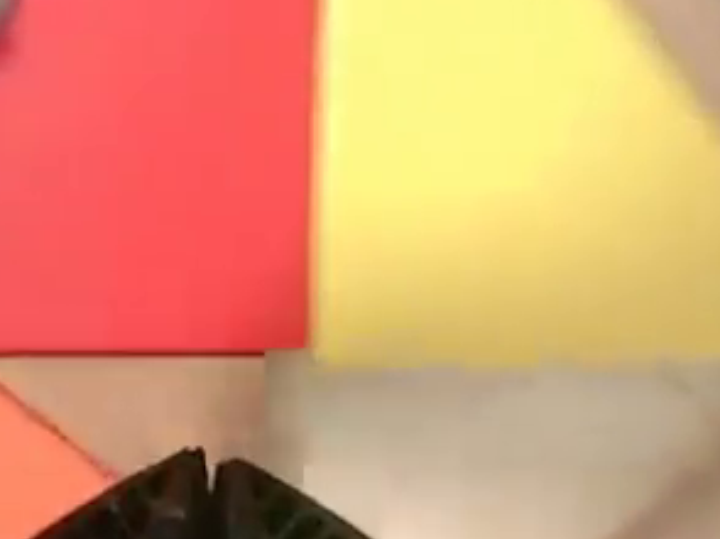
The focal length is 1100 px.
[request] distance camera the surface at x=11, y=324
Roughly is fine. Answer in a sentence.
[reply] The camera is 128mm from the surface at x=11, y=324.
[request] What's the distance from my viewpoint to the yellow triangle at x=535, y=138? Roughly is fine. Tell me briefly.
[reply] 124mm.
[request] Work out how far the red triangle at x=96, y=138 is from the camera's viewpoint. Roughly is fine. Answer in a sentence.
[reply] The depth is 120mm.
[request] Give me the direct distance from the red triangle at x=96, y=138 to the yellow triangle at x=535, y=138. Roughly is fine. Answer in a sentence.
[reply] I'd say 48mm.
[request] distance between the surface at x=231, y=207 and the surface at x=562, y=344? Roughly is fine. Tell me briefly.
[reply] Around 42mm.
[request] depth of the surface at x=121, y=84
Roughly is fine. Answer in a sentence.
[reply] I'd say 119mm.
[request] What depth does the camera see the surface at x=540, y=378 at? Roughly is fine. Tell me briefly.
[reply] Roughly 141mm from the viewpoint.
